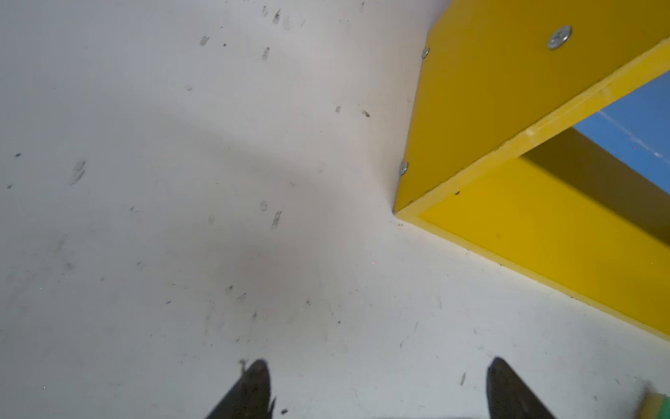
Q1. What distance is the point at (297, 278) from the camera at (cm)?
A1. Maybe 20.1 centimetres.

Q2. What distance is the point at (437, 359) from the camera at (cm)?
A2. Maybe 21.6 centimetres.

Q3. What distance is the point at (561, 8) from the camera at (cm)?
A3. Maybe 14.0 centimetres.

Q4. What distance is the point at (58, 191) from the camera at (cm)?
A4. Maybe 17.6 centimetres.

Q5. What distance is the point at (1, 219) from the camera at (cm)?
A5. Maybe 16.6 centimetres.

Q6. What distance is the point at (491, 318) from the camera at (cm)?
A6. Maybe 24.0 centimetres.

